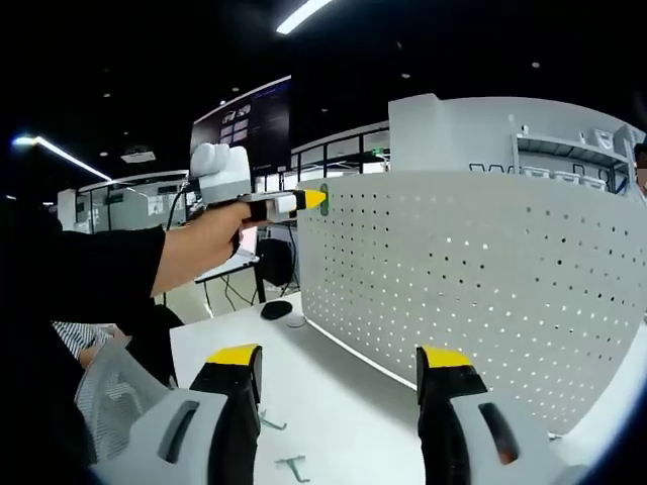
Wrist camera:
Range to the point at 161,180, in centimetres? Roughly is fine. Answer: 396 cm
Range to the point at 339,156, in centimetres? Roughly is fine. Answer: 439 cm
Range to the pegboard near 485,293, in centimetres? Roughly is fine. Answer: 22 cm
Range to the point at 468,116, in centimetres? Roughly is fine. Answer: 198 cm
Range to the point at 407,406, in centimetres? Roughly is fine. Answer: 28 cm
Range to the point at 270,268, in centimetres? Roughly is fine. Answer: 264 cm
I want the one farther from the camera, the point at 316,395 or the point at 302,423. Answer: the point at 316,395
Give the 3D distance separating the pegboard near 485,293 and the point at 302,423. [centimetres] Roughly is fine. Answer: 33 cm
